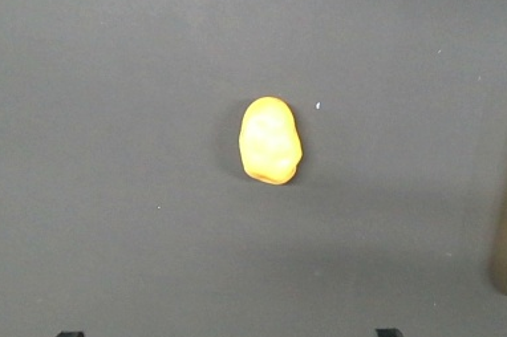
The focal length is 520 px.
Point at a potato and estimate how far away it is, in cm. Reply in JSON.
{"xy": [270, 139], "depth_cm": 53.7}
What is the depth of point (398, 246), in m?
0.604
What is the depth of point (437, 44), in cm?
55.2
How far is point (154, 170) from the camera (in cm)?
59.4
